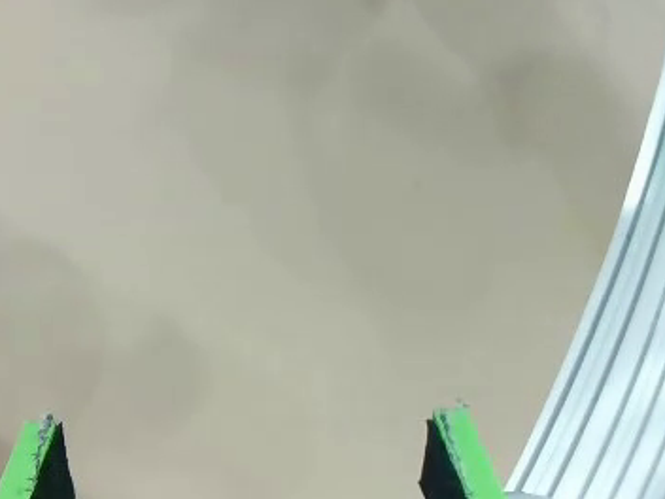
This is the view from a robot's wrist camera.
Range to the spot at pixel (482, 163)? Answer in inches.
18.8 inches
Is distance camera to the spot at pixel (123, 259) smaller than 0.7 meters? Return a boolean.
True
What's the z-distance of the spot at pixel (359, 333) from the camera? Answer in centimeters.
43.1 centimeters
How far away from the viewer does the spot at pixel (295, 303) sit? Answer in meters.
0.432 meters
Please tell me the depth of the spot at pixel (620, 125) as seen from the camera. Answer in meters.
0.504 meters
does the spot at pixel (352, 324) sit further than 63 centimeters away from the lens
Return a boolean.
False
